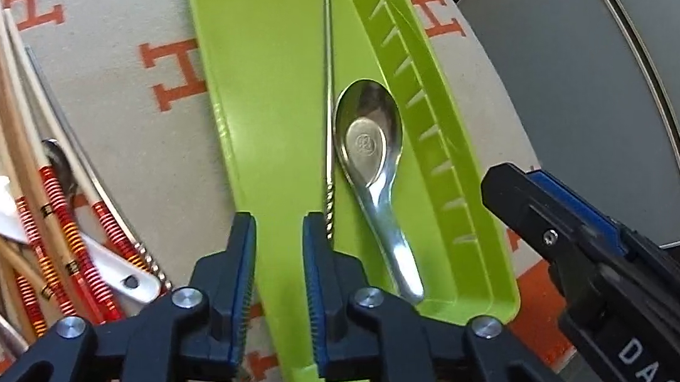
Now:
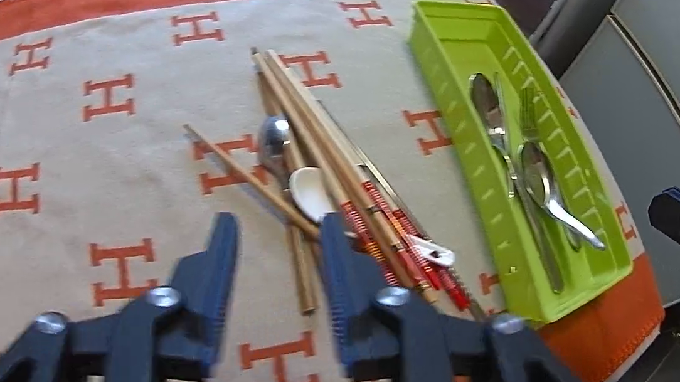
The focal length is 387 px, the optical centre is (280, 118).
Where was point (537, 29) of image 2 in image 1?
out of view
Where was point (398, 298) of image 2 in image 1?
on the gripper
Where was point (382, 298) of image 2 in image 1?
on the gripper
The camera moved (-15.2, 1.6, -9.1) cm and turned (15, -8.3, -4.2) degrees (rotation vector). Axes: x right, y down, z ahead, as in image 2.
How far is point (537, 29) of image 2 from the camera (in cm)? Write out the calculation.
In image 1: out of view, so can't triangulate
Depth ~ 68.1 cm
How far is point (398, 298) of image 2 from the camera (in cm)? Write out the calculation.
In image 1: it moves with the camera, so can't triangulate
Depth ~ 7.6 cm
